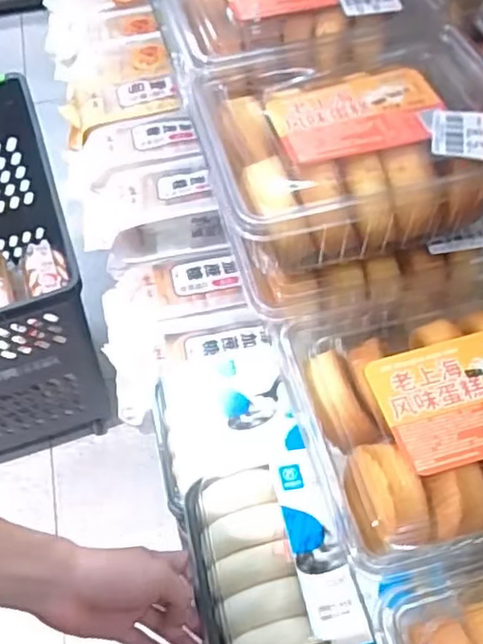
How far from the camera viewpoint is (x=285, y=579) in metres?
0.43

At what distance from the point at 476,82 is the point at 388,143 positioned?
132mm

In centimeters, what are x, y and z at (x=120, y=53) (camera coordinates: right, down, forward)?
(-21.7, -47.9, 113.3)

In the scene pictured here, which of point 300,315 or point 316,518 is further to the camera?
point 316,518

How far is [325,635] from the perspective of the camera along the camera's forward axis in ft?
1.32

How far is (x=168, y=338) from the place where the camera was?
79.3 cm

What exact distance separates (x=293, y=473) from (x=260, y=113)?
257 mm

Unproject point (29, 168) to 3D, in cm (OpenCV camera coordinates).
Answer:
(-44.8, -32.4, 133.3)

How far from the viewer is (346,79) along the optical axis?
418 mm

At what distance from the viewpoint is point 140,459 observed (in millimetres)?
1422

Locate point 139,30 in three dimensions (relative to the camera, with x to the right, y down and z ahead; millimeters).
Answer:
(-191, -545, 1189)

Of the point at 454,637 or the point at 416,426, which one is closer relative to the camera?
the point at 454,637

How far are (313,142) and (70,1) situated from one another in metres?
1.25

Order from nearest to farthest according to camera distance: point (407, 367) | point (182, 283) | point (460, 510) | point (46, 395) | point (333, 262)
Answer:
point (460, 510), point (407, 367), point (333, 262), point (182, 283), point (46, 395)

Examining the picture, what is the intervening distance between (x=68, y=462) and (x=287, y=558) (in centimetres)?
108.2

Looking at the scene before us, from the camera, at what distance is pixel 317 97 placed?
40.4cm

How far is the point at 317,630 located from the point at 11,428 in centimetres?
101.6

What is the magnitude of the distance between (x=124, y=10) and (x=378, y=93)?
3.456 feet

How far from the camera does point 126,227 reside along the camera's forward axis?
837mm

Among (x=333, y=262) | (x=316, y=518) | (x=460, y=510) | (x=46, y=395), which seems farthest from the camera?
(x=46, y=395)

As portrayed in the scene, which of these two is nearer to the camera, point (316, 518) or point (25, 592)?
point (25, 592)

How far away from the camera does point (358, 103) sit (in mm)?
392

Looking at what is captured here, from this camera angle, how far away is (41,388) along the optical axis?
47.71 inches
